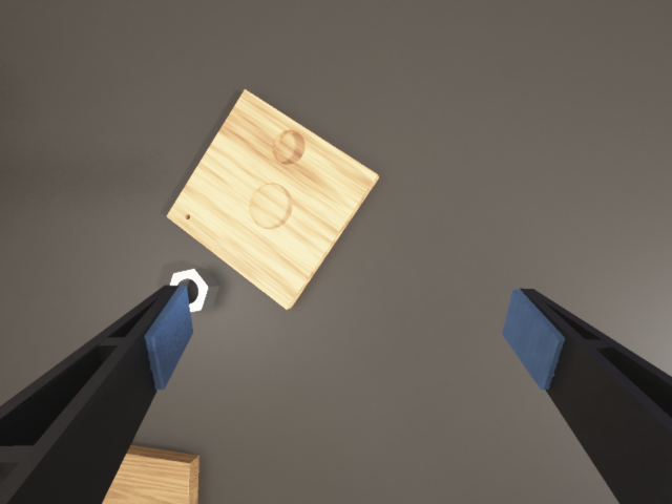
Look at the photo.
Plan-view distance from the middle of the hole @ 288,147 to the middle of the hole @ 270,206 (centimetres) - 5.6 cm
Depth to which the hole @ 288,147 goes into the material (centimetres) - 1.1 cm
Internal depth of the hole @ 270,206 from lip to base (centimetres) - 0.6 cm
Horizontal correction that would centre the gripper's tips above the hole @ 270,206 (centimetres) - 13.6 cm
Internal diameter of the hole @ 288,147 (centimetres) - 3.2 cm
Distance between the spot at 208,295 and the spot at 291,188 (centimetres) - 12.7 cm
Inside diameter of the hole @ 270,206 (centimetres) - 4.3 cm
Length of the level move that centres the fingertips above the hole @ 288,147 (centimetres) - 15.7 cm
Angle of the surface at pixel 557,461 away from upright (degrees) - 90°
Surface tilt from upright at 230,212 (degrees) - 90°
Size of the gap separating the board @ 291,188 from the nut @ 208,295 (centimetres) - 2.1 cm
